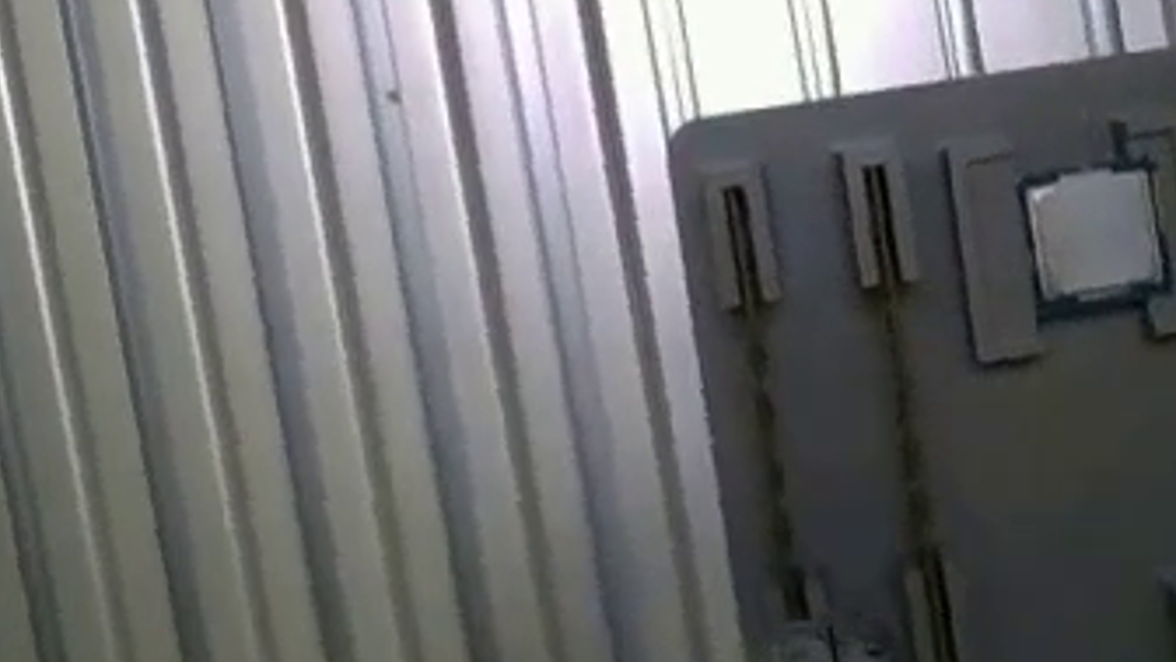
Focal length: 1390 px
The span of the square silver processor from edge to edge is 3.2 centimetres.
